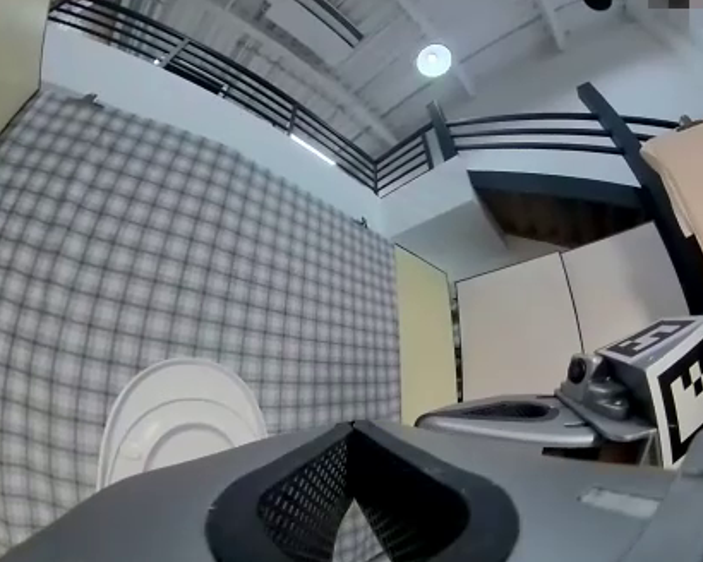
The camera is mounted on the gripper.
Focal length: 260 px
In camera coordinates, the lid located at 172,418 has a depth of 0.4 m.
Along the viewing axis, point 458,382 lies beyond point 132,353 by 1.3 m.
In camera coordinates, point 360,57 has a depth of 3.3 m.
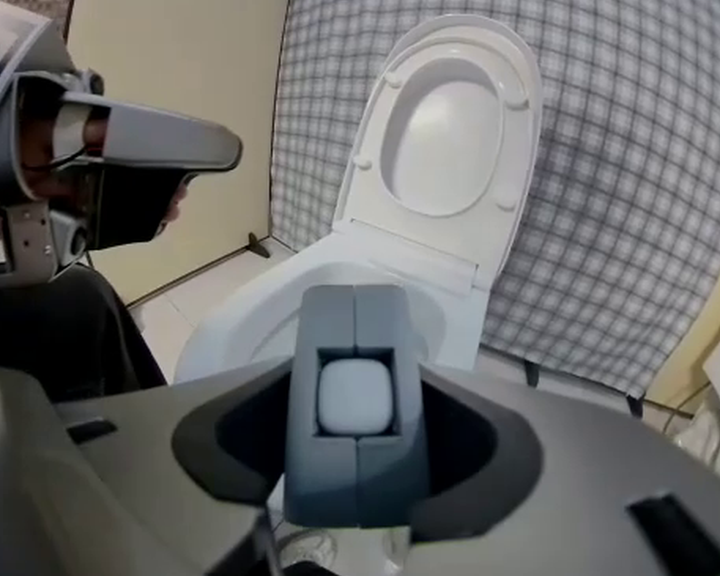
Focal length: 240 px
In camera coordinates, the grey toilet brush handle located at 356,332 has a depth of 0.1 m.
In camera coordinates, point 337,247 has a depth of 0.5 m.
